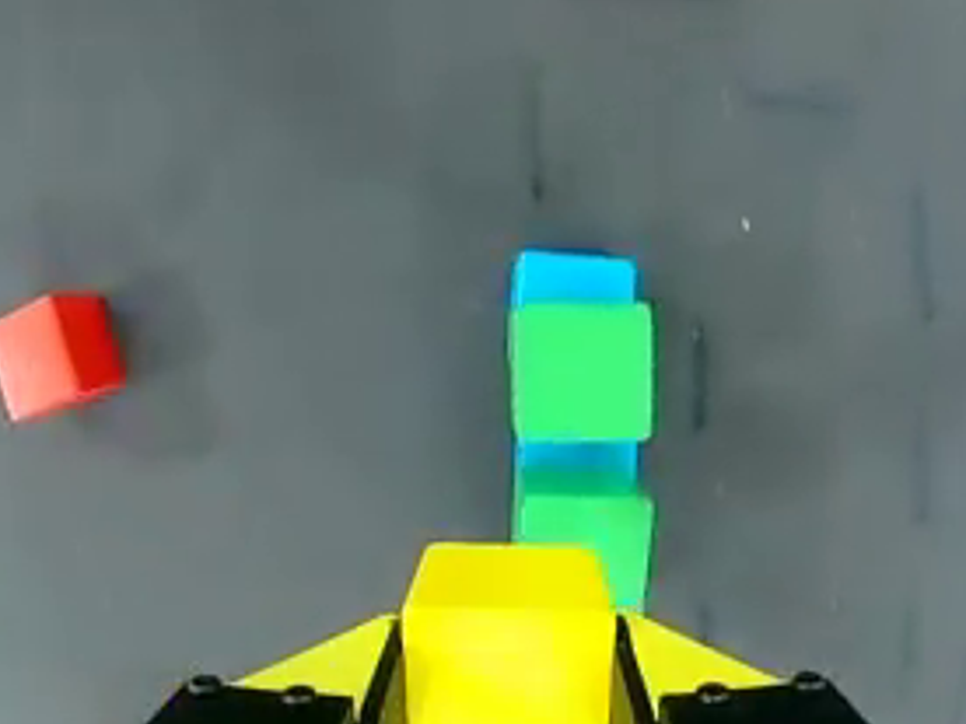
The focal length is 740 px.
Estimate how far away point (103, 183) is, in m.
0.201
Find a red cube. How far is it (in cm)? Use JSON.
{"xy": [57, 355], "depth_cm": 17.5}
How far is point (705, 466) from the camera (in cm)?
22.1
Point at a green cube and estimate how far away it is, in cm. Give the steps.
Location: (575, 355)
Endpoints: (512, 372), (652, 372)
Span in pixels = 652 - 512 = 140 px
Real span: about 3.0 cm
Depth = focal length * real span / span in pixels = 740 * 3.0 / 140 = 15.9 cm
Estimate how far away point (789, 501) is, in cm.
22.3
